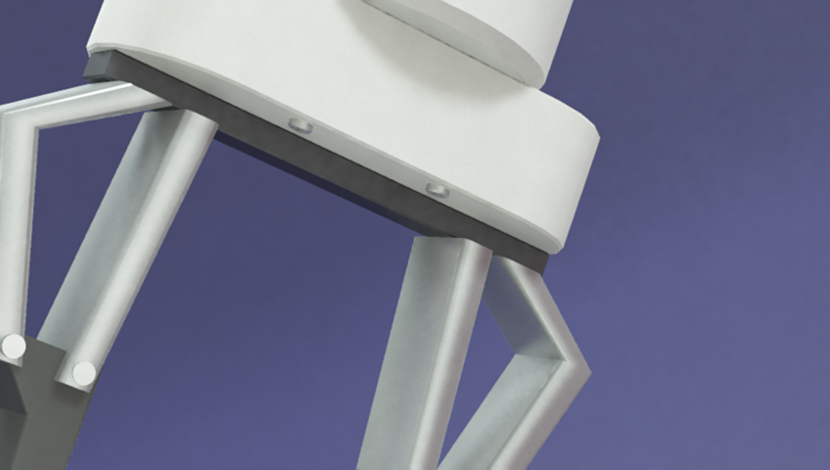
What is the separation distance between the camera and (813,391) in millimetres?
1594

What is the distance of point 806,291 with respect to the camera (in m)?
1.63

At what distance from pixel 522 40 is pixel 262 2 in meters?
0.05

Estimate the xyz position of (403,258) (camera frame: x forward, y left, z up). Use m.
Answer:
(1.647, 0.009, -0.018)

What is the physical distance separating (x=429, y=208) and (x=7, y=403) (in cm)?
9.8

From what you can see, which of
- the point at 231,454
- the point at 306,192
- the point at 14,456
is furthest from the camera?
the point at 306,192

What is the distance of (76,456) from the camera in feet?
5.15

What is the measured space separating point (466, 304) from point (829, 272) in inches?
48.41

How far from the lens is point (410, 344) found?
1.497 ft

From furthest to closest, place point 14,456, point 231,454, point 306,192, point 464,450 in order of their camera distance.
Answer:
point 306,192 → point 231,454 → point 464,450 → point 14,456

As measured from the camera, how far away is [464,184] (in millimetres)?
435

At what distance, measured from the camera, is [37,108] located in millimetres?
402

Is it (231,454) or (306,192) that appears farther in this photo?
(306,192)

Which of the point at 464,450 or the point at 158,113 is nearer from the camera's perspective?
the point at 158,113

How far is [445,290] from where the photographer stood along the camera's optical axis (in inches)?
17.71

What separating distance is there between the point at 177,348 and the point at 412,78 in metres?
1.20

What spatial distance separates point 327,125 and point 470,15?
0.04 m

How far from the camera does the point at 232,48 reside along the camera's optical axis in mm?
409

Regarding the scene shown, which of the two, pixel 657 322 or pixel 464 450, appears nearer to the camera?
pixel 464 450

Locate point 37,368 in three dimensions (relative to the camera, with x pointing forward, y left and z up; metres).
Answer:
(0.405, 0.071, -0.025)

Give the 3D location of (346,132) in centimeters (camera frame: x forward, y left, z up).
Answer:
(42.1, 1.3, 2.0)

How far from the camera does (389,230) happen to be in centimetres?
165.8
